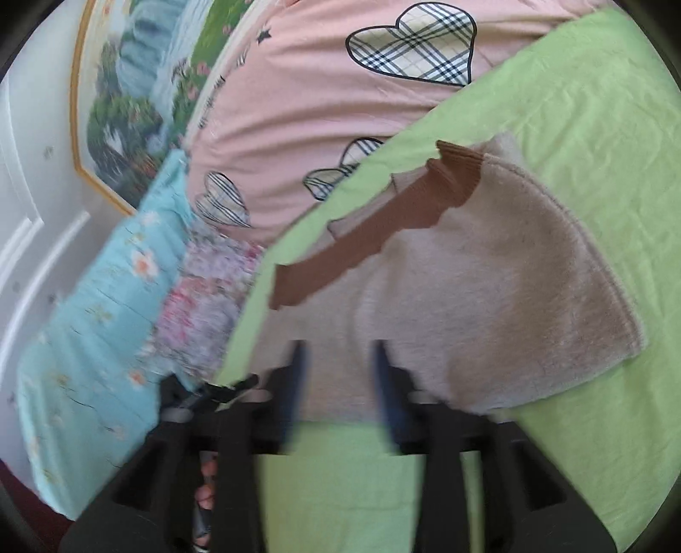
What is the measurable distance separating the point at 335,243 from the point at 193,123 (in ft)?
2.32

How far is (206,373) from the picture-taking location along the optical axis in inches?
24.08

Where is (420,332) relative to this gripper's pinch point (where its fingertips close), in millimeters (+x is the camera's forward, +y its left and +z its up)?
(65, -64, -4)

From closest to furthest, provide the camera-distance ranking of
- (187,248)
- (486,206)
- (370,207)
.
(486,206) → (370,207) → (187,248)

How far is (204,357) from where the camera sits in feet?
1.98

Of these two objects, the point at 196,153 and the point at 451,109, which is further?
the point at 196,153

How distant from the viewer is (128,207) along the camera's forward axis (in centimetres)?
117.4

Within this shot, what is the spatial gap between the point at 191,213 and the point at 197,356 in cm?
42.7

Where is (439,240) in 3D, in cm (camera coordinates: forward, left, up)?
(22.9, -9.6, 3.7)

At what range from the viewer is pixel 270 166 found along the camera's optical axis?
19.88 inches

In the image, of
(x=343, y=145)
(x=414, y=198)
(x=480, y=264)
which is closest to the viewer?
(x=480, y=264)

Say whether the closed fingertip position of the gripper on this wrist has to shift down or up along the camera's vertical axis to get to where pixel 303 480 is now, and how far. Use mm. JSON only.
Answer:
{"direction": "down", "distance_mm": 145}

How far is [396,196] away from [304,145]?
0.793 ft

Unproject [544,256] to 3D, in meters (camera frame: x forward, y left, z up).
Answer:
(0.131, -0.135, 0.015)

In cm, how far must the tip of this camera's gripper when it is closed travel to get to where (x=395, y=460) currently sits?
10.9

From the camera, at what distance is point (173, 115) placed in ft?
2.19

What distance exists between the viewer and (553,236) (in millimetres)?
124

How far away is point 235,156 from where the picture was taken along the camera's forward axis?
49.3 cm

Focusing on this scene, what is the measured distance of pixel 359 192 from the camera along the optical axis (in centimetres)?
43.3

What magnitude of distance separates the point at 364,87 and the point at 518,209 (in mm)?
323

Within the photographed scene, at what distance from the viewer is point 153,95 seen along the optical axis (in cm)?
60.0

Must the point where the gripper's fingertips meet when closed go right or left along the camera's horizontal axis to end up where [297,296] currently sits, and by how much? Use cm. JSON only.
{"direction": "left", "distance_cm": 6.0}

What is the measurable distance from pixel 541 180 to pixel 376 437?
265 millimetres

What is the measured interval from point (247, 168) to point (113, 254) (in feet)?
1.62

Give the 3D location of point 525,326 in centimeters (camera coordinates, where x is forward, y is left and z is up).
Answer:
(12.8, -11.5, -2.8)

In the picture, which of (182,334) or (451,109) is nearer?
(451,109)

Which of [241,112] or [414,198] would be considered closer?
[414,198]
